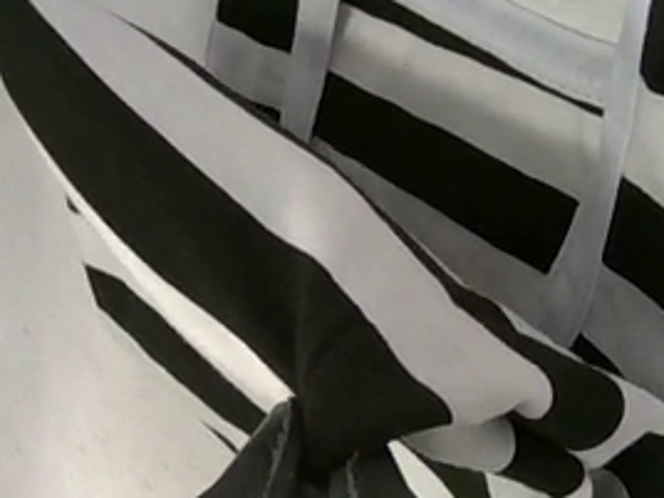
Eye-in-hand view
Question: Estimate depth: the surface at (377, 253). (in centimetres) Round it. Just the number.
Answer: 15

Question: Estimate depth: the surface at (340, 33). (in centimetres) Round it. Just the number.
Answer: 26

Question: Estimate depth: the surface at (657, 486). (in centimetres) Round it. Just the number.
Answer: 17

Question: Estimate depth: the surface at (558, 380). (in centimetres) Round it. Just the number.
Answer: 15

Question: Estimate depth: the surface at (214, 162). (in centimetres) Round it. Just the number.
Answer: 18

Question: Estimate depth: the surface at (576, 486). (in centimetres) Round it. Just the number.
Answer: 16

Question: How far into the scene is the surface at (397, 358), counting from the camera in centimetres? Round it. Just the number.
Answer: 14

